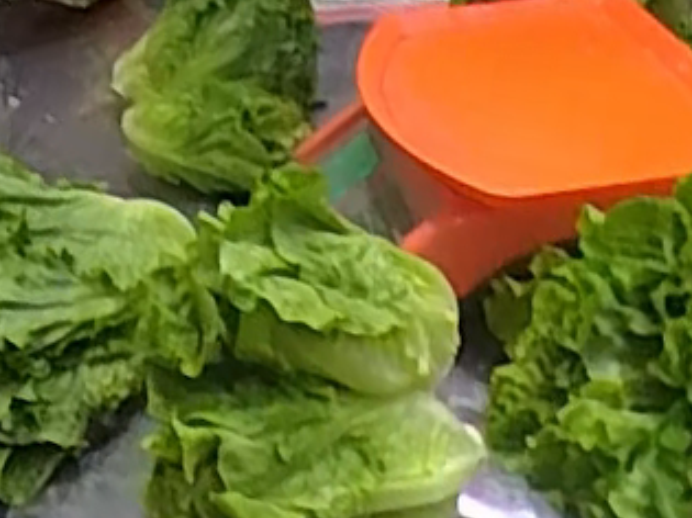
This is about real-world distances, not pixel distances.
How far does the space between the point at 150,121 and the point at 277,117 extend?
10.5 centimetres

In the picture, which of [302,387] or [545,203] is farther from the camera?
[545,203]

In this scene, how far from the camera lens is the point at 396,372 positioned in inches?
25.70

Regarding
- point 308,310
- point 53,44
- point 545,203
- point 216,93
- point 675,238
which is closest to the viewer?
point 308,310

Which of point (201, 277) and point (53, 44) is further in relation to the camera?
point (53, 44)

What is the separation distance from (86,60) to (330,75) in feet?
0.900

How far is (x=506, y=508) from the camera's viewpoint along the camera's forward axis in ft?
2.309

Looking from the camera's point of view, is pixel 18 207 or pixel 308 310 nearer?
pixel 308 310

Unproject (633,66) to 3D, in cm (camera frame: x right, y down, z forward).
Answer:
(21.3, -14.3, 95.8)

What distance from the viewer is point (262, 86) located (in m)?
1.032

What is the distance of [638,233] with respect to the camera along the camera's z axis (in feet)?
2.330

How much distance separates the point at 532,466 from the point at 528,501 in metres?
0.033

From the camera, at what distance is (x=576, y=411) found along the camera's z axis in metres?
0.669

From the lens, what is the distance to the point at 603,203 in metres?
0.743

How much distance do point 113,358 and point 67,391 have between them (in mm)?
38

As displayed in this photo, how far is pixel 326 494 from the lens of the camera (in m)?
0.632

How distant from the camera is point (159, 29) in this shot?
112.6 cm

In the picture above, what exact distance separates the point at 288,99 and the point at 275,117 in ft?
0.150

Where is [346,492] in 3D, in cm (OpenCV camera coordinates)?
(0.0, 11.7, 63.4)

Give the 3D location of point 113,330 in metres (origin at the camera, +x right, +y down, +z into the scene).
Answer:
(-0.144, 0.044, 0.772)

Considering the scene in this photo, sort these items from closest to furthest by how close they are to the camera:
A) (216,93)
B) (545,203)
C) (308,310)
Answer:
1. (308,310)
2. (545,203)
3. (216,93)

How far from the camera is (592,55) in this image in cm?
98.8

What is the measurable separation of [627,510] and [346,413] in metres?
0.147
